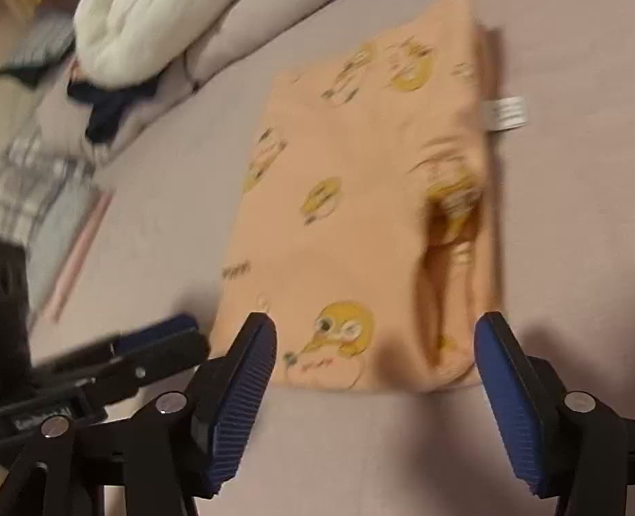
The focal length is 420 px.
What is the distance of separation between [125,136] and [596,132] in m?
0.749

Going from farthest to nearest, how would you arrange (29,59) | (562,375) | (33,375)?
1. (29,59)
2. (33,375)
3. (562,375)

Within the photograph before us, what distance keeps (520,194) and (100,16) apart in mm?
616

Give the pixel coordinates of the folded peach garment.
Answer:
(360, 214)

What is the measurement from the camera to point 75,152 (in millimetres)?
787

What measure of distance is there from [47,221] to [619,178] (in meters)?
0.791

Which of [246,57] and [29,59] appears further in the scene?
[29,59]

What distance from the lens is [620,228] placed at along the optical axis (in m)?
0.116

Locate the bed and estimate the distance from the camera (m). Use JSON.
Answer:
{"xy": [164, 199], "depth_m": 0.428}

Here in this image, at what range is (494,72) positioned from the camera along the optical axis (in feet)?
0.622

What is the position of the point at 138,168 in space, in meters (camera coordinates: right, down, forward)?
(-0.271, -0.127, 0.589)

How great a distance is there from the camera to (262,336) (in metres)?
0.106

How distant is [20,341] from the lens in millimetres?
182

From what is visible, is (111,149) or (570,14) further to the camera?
(111,149)

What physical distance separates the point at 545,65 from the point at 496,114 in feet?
0.125

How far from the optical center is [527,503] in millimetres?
100

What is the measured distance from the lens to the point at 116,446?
0.237 feet

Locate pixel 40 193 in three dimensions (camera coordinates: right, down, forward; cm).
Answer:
(-58.3, -11.4, 74.3)

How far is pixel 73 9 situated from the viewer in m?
1.071
